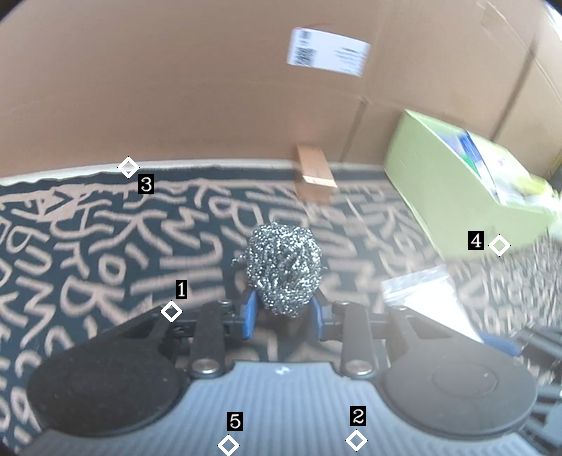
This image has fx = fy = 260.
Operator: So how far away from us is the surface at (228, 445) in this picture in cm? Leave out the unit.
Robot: 3.7
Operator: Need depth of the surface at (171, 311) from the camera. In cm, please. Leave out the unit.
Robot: 9.3
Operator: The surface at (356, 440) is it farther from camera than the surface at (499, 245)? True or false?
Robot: false
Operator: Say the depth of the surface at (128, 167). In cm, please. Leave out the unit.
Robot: 23.6
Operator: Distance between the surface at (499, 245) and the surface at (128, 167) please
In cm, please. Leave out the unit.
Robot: 44.6
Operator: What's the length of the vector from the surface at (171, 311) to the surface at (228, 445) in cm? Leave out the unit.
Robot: 6.6
